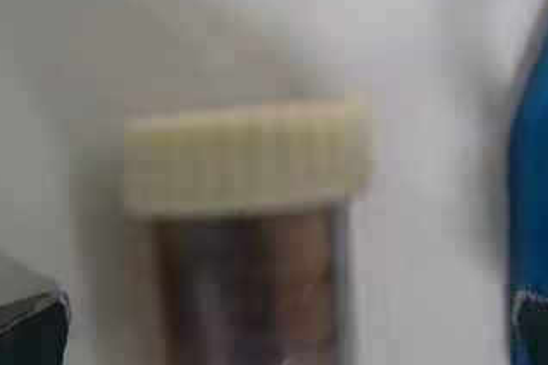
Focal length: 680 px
Looking at this photo, what's the depth of the pale cap at x=245, y=155? In cm, please. -> 9.2 centimeters
What width must the gripper clear to close on the pale cap at x=245, y=155? In cm, please. -> 1.5 centimeters
